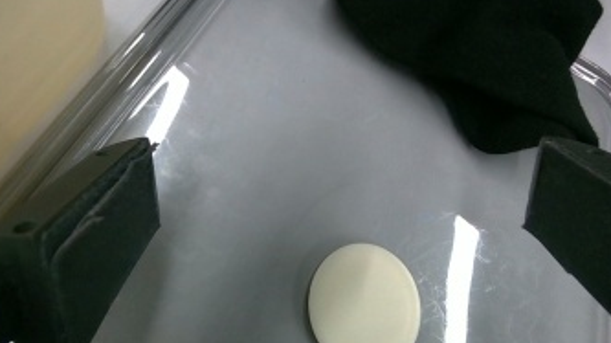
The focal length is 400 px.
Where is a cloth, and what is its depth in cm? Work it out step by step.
Location: (474, 24)
Edge pixels: (355, 30), (591, 30)
Span in pixels = 591 - 355 = 236 px
Real span ≈ 9.1 cm
Depth = focal length · real span / span in pixels = 400 · 9.1 / 236 = 15.4 cm
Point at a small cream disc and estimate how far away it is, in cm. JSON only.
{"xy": [364, 294], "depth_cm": 11.7}
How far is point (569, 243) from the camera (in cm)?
7.5
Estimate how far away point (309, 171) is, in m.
0.133
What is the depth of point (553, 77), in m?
0.144
